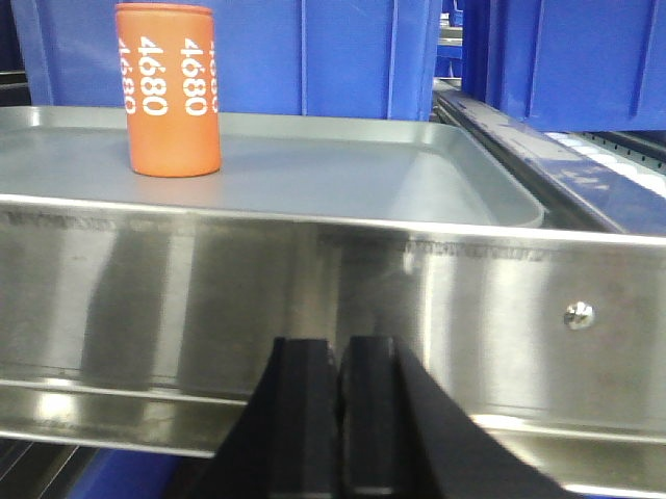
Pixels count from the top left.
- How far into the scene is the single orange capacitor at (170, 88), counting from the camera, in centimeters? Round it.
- 25 centimeters
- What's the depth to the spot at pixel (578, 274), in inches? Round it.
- 7 inches
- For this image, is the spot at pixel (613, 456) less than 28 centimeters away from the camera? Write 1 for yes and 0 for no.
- 1
